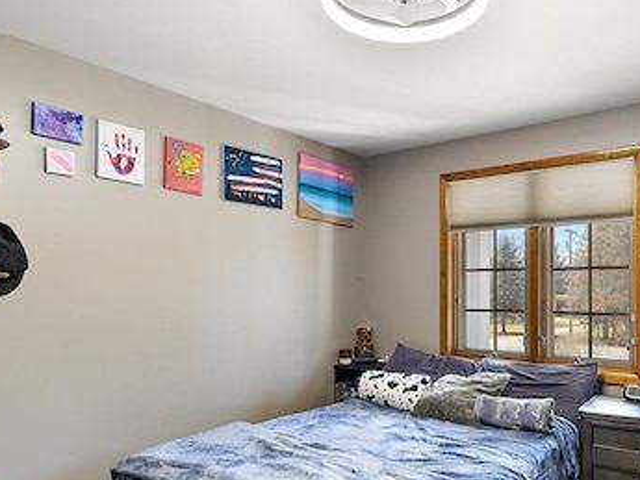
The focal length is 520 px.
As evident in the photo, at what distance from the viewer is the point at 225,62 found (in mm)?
2812

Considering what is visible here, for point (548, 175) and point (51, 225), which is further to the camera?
point (548, 175)

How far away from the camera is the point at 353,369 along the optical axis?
376 centimetres

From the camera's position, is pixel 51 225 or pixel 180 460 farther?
pixel 51 225

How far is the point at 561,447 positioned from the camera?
2.28 meters

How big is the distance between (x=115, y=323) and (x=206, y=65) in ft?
4.55

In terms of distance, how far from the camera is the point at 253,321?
3500 mm

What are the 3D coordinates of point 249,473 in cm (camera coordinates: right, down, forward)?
(-25, 86, 191)

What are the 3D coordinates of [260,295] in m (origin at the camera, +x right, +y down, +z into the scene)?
(-0.37, 0.38, 3.56)

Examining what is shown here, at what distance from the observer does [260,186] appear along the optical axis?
11.9 feet

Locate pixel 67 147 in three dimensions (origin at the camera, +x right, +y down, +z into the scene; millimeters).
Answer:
(-1164, -419, 2852)

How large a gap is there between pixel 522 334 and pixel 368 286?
53.9 inches

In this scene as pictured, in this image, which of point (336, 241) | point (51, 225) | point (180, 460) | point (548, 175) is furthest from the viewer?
point (336, 241)

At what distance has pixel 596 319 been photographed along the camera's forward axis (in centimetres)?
296

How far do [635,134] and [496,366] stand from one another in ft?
5.33

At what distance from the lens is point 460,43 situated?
239 centimetres

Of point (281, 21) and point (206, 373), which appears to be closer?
point (281, 21)

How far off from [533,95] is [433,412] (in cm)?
189

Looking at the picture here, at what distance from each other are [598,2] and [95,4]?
198 cm

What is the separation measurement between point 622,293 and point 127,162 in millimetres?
2898

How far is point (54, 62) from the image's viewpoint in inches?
112

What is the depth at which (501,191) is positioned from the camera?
11.4ft

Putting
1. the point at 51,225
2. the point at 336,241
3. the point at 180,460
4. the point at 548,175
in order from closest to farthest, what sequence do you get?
1. the point at 180,460
2. the point at 51,225
3. the point at 548,175
4. the point at 336,241
